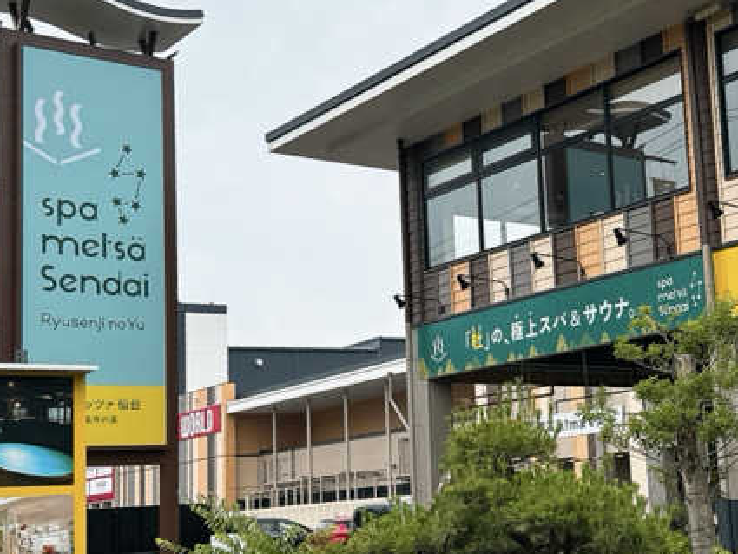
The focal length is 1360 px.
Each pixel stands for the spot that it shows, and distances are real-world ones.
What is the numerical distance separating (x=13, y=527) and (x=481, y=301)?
35.9 ft

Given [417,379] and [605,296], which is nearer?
[605,296]

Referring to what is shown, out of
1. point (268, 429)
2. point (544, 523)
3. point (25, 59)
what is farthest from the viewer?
point (268, 429)

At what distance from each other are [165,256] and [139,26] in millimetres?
4155

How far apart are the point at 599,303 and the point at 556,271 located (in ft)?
4.27

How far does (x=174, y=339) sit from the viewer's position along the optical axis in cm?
2321

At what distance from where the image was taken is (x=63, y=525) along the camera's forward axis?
12.2 meters

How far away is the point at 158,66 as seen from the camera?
2373cm

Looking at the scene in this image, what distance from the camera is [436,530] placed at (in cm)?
1038

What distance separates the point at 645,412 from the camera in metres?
13.1

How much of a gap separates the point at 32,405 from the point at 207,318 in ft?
156

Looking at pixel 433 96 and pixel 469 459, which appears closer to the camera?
pixel 469 459

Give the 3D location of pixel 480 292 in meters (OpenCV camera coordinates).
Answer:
(1.75, 0.24, 21.48)

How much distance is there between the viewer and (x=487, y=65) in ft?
65.2

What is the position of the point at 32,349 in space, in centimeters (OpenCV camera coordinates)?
(-533, 115, 2161)

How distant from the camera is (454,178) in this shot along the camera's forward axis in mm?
22433

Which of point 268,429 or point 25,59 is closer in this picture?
point 25,59

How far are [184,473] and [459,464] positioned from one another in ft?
154

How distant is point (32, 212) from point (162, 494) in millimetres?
4989

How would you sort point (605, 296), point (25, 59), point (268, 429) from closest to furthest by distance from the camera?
point (605, 296) < point (25, 59) < point (268, 429)

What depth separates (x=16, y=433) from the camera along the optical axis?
12056mm

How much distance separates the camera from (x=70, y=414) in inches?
489

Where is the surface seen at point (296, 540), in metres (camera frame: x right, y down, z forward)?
(-0.60, 2.17, 11.26)
